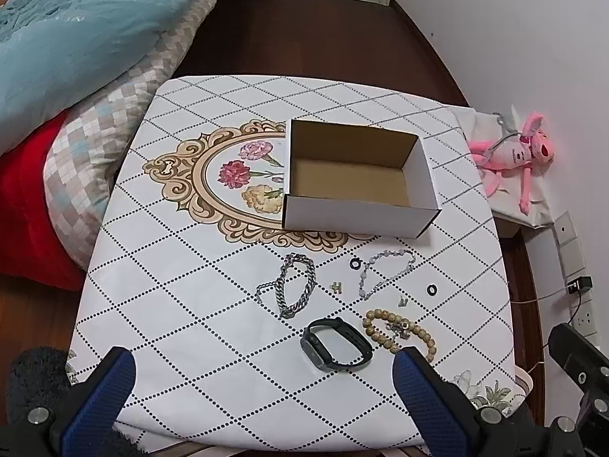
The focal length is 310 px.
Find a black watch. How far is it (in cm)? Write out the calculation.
Position in the image: (314, 349)
Edges: (316, 366), (354, 328)
Apparent size = sqrt((354 - 316)^2 + (366 - 328)^2) = 54 px
True size: about 5.5 cm
Depth = focal length * true size / apparent size = 310 * 5.5 / 54 = 31.6 cm
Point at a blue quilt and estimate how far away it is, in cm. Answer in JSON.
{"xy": [59, 41], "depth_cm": 34.0}
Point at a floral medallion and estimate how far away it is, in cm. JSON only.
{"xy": [227, 176], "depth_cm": 39.7}
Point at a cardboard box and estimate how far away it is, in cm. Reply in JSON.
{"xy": [351, 178], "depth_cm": 39.3}
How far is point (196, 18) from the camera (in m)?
0.664
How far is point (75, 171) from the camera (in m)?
0.393
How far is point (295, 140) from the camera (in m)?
0.379
